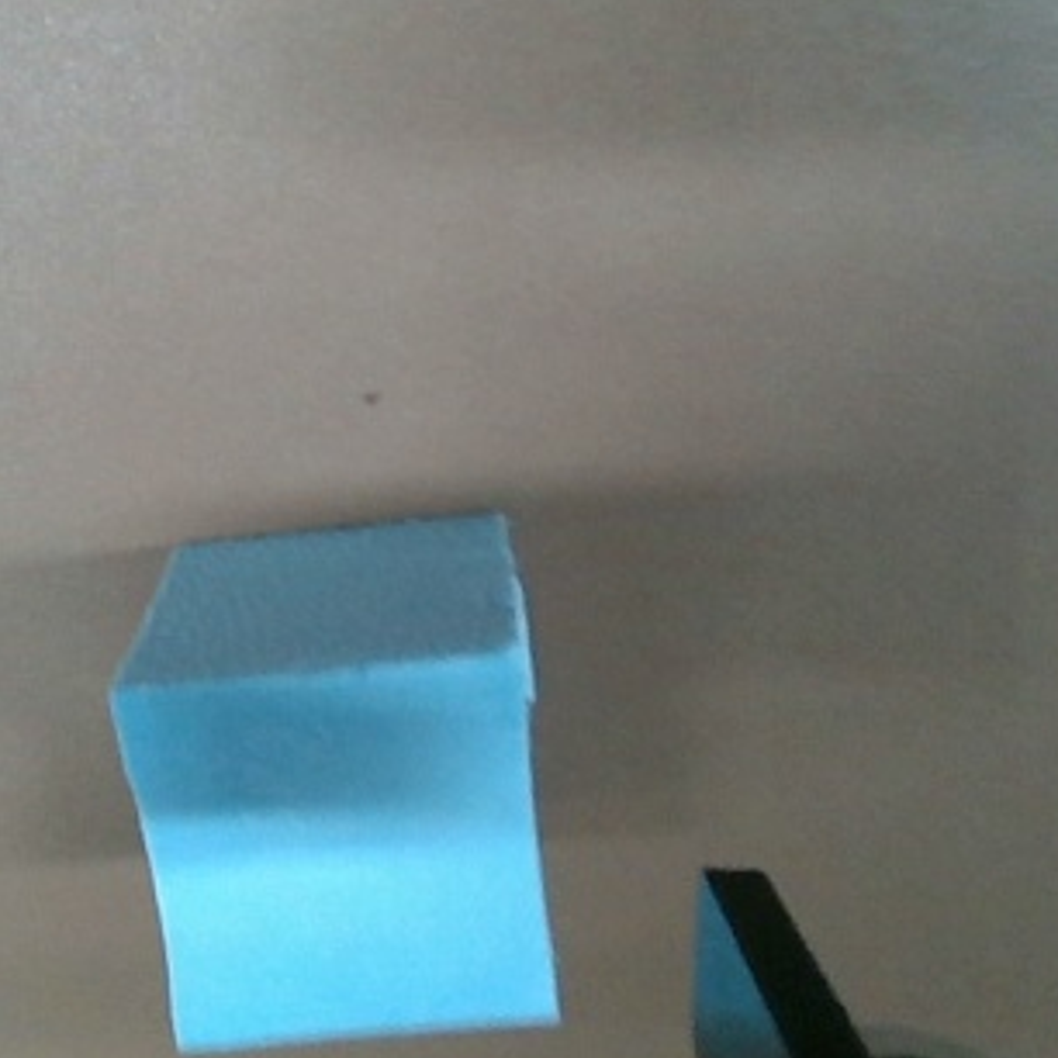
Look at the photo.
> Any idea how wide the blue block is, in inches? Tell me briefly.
Around 2.2 in across.
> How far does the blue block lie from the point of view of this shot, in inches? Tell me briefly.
The blue block sits about 7.3 in away.
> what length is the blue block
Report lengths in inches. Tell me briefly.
It measures roughly 3.1 in.
